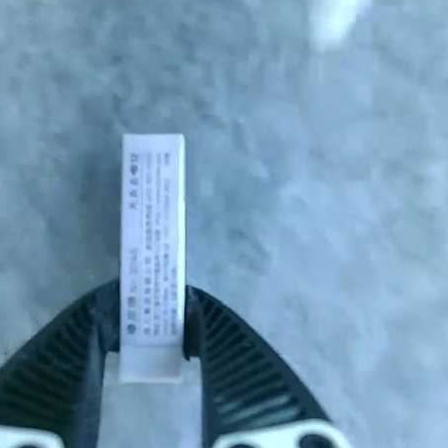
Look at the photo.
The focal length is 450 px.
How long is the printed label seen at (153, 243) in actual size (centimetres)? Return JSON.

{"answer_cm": 6.3}

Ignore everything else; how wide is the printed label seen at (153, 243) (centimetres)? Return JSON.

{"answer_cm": 1.6}

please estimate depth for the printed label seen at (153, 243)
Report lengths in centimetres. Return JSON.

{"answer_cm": 11.3}

